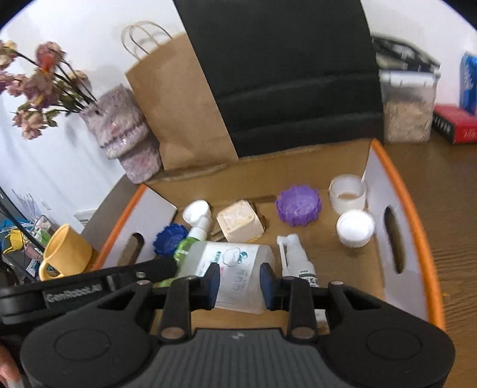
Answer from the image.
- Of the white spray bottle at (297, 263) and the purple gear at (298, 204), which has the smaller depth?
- The white spray bottle is closer to the camera.
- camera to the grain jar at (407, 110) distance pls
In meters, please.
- The depth is 0.241m.
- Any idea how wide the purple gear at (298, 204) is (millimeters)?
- Looks like 54mm.
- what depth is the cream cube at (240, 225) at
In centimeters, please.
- Roughly 24.6cm from the viewpoint.
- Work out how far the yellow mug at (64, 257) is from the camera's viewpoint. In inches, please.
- The depth is 12.8in.
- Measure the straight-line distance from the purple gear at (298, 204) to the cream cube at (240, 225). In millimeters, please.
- roughly 71mm
